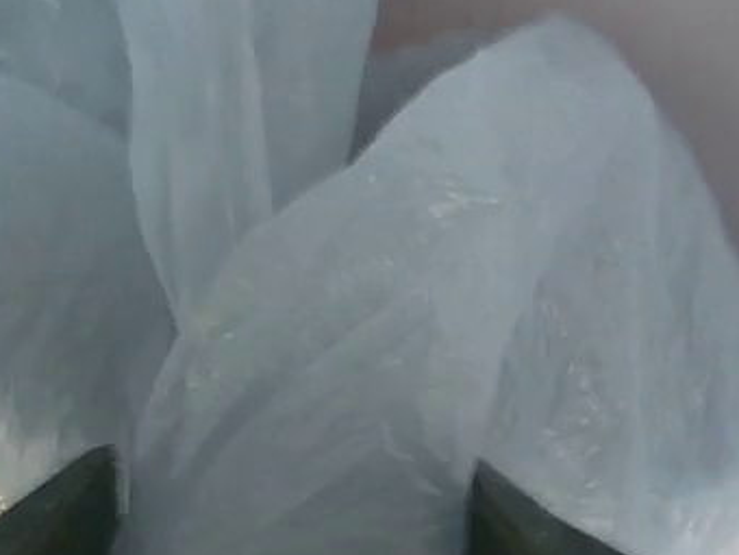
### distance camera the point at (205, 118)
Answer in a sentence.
The point at (205, 118) is at a depth of 6.2 in.

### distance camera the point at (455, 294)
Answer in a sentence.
The point at (455, 294) is at a depth of 5.7 in.

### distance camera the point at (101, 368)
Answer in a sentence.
The point at (101, 368) is at a depth of 6.7 in.

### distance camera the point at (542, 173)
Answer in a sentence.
The point at (542, 173) is at a depth of 6.6 in.

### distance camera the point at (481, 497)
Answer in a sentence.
The point at (481, 497) is at a depth of 4.7 in.

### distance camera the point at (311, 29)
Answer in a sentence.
The point at (311, 29) is at a depth of 6.8 in.

